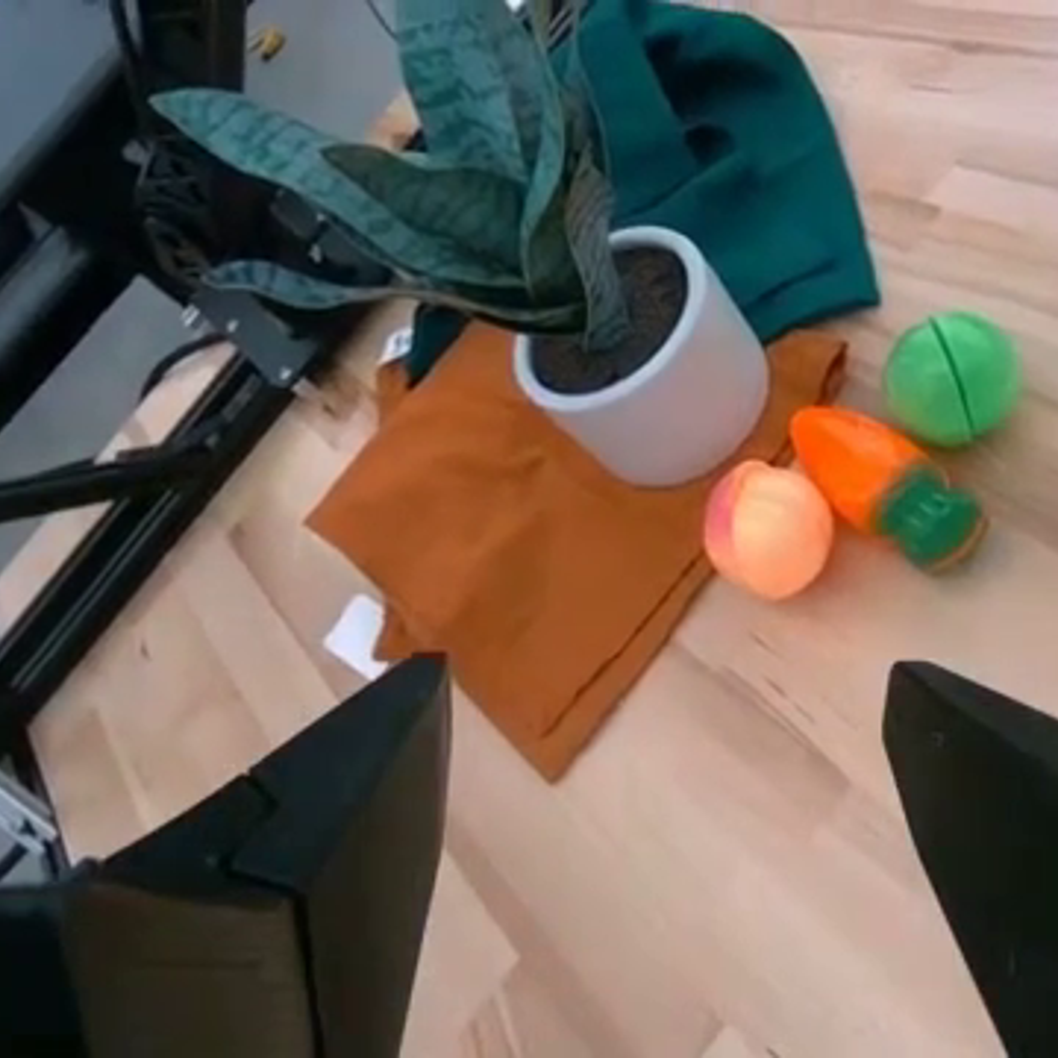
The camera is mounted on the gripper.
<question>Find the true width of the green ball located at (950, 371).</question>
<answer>Approx. 2 in.</answer>
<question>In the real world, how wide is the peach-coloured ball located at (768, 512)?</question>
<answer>Approx. 2 in.</answer>
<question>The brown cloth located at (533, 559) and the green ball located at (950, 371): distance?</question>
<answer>Approx. 8 in.</answer>
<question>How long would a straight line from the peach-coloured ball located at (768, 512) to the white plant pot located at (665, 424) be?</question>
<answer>Approx. 3 in.</answer>
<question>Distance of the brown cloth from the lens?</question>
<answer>Approx. 18 in.</answer>
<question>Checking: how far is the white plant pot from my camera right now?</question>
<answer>Approx. 16 in.</answer>
